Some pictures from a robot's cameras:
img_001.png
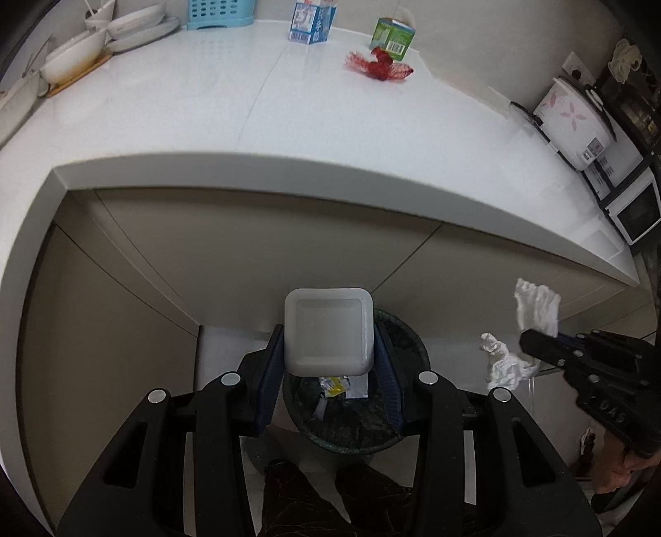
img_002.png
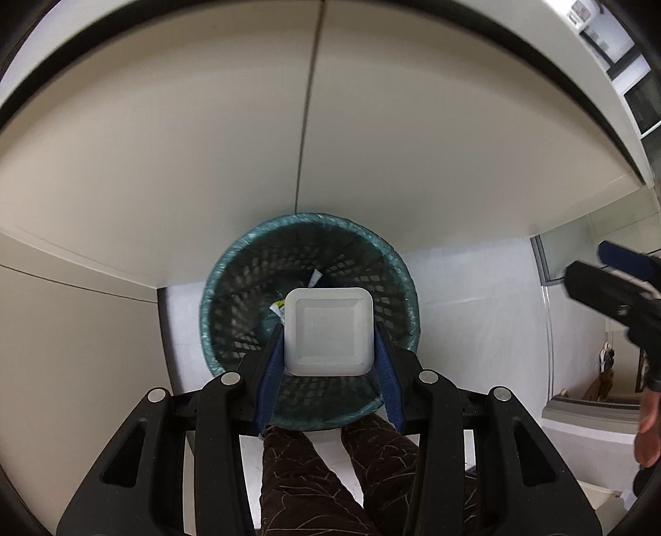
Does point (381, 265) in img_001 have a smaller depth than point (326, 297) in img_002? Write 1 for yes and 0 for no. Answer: 0
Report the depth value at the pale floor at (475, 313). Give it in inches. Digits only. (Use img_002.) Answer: 33.8
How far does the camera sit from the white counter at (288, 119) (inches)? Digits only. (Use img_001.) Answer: 6.9
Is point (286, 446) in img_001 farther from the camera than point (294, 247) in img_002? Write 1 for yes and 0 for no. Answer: 1
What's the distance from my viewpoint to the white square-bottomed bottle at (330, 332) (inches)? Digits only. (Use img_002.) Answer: 4.3
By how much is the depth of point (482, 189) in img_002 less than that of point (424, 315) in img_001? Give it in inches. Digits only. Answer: 9.3
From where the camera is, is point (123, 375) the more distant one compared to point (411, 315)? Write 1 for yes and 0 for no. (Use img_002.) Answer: 1
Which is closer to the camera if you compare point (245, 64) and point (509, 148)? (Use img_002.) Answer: point (245, 64)
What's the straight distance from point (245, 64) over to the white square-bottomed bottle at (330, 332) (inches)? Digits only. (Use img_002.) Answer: 6.2
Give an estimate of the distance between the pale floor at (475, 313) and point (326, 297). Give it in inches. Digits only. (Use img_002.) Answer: 37.6
